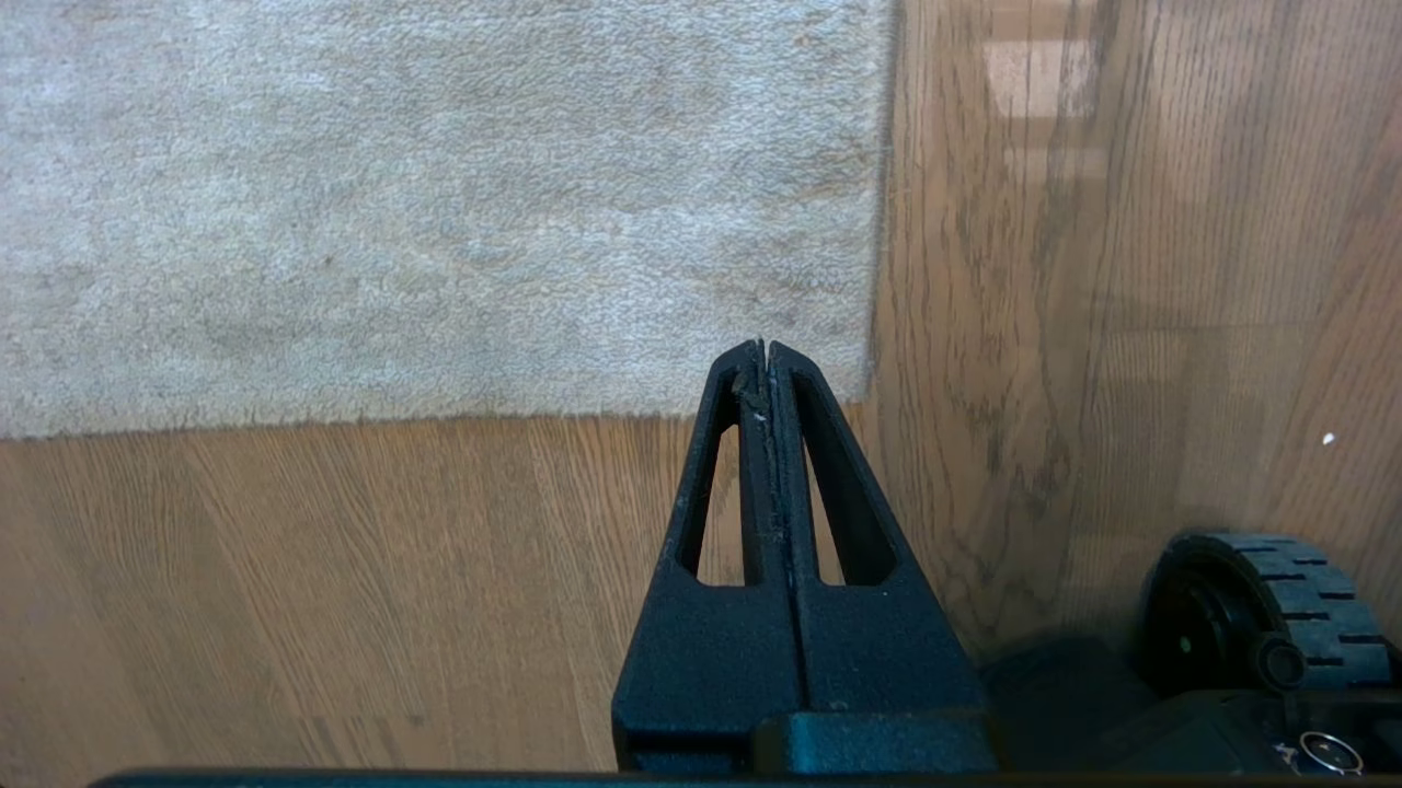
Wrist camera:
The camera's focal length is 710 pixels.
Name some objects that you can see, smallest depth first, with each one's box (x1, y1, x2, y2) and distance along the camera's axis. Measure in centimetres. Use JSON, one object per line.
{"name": "beige rug", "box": [0, 0, 894, 437], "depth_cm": 43.9}
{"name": "black wheel", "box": [1140, 534, 1391, 696], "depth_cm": 44.8}

